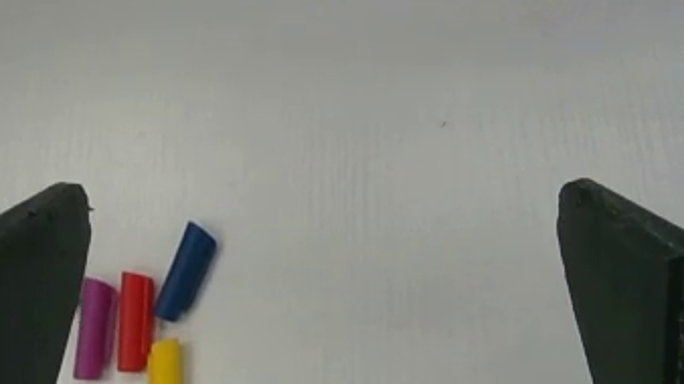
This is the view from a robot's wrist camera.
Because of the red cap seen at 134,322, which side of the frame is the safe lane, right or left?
Right.

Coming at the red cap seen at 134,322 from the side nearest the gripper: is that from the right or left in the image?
Right.

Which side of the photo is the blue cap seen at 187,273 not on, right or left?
Right.

